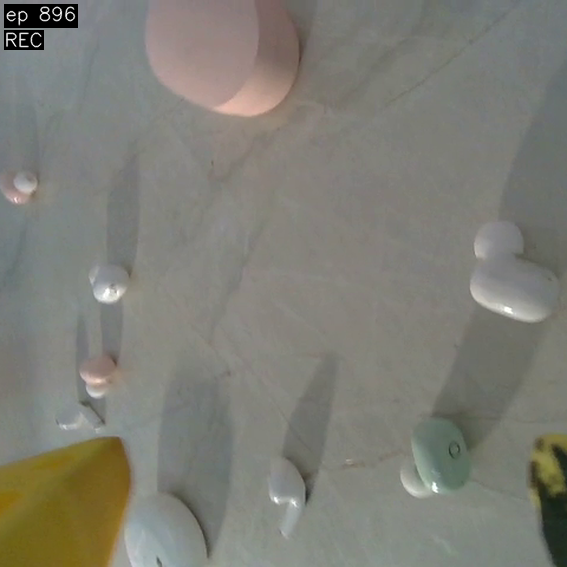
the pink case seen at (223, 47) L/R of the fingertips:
left
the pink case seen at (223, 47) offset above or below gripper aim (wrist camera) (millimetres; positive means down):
-75
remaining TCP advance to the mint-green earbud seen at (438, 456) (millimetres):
29
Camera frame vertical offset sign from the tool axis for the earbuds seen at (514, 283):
up
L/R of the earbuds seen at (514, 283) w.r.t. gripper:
right
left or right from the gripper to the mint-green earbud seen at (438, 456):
right
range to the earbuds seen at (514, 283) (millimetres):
117
